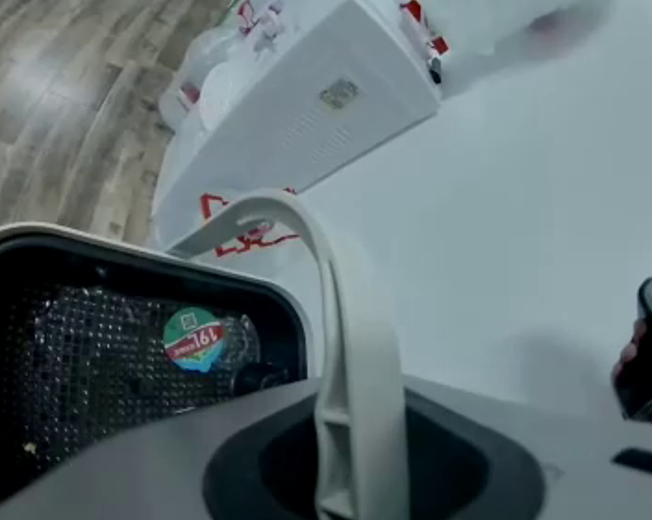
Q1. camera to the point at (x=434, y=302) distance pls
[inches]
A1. 16.9

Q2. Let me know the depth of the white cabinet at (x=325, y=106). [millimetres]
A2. 460

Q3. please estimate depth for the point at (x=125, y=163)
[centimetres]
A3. 80.7

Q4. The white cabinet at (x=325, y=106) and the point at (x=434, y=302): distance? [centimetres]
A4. 39.1

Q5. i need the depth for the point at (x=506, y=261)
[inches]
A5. 14.1

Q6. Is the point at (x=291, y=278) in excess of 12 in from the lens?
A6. yes

